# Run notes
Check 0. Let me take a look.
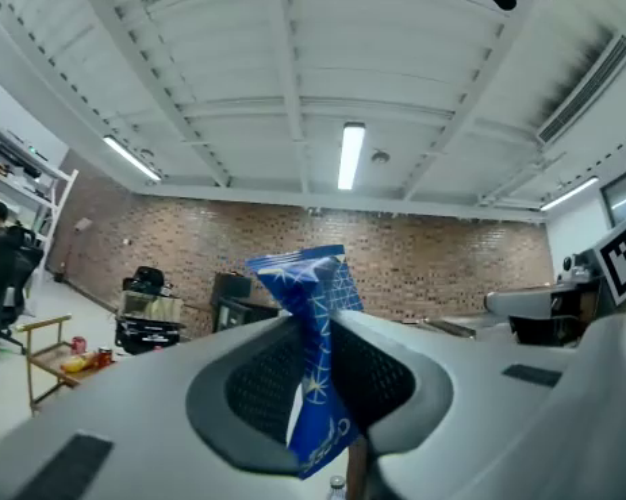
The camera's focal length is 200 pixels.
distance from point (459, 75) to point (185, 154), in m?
4.72 m
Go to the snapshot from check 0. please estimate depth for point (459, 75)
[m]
1.39 m
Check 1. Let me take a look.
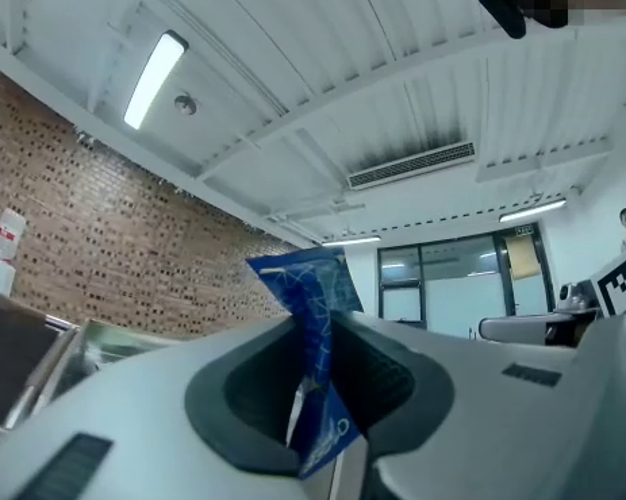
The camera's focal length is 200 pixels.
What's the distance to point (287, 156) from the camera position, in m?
2.88 m
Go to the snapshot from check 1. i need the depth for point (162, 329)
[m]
2.74 m
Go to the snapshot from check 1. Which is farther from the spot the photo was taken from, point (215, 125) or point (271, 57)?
point (215, 125)
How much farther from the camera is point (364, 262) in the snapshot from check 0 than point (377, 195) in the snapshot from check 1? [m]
0.65 m
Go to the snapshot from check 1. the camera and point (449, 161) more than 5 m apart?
no
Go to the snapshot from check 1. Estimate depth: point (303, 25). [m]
1.11 m
